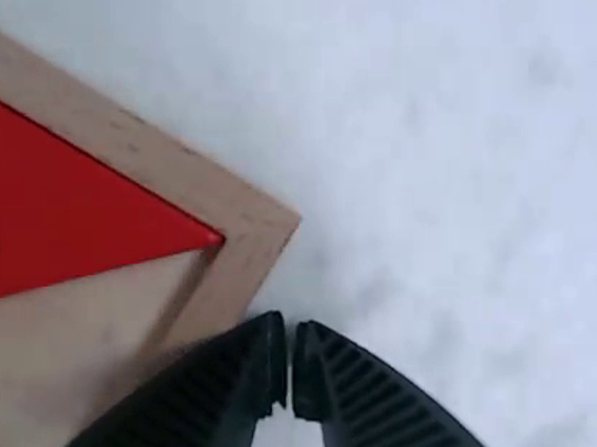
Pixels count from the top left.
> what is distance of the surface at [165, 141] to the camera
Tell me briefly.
117 mm.
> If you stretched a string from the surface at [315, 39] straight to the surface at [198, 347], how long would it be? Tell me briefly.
Roughly 58 mm.
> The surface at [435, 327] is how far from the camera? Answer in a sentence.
I'd estimate 123 mm.
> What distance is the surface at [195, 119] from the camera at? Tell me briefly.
Roughly 118 mm.
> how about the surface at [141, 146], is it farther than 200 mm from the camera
nope
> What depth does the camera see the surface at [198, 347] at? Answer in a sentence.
The surface at [198, 347] sits about 114 mm away.
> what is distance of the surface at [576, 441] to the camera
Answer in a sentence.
Its depth is about 126 mm.
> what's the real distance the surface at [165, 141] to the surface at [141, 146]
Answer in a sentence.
My estimate is 4 mm.
